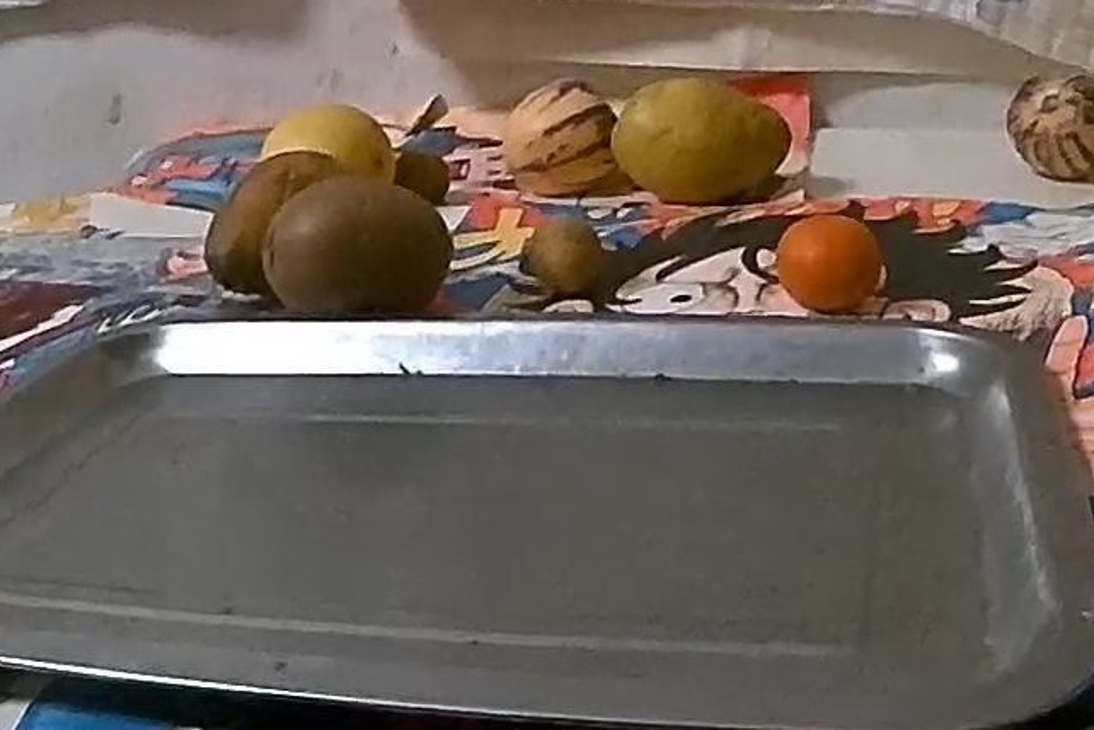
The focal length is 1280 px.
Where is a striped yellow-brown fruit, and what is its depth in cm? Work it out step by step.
Position in the image: (558, 139)
Endpoints: (503, 147), (611, 133)
Size in the image = sqrt((611 - 503)**2 + (147 - 133)**2) = 109 px
Actual size ~ 4.8 cm
Distance = focal length * actual size / size in the image = 1280 * 4.8 / 109 = 56.4 cm
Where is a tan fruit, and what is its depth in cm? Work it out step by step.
Position in the image: (690, 139)
Endpoints: (612, 140), (788, 140)
Size in the image = 788 - 612 = 176 px
Actual size ~ 7.3 cm
Distance = focal length * actual size / size in the image = 1280 * 7.3 / 176 = 53.1 cm
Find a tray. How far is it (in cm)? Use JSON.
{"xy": [624, 524], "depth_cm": 29.8}
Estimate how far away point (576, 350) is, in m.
0.382
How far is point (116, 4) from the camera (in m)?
0.689
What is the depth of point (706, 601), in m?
0.265
